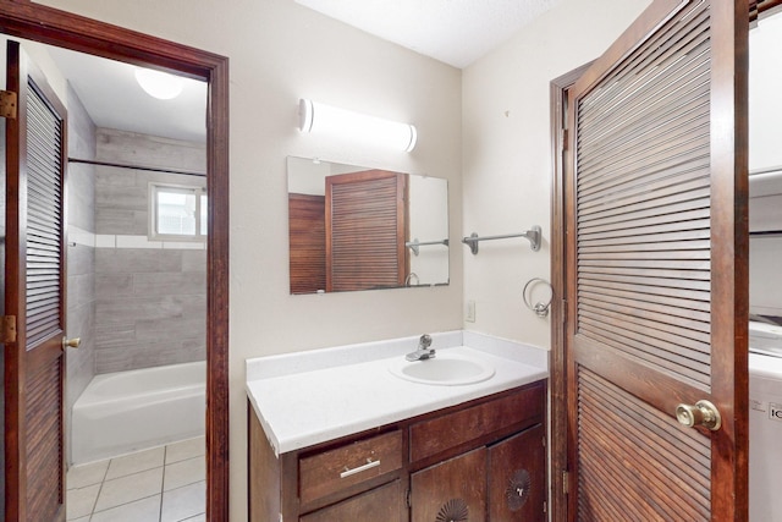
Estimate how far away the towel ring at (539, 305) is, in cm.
152.3
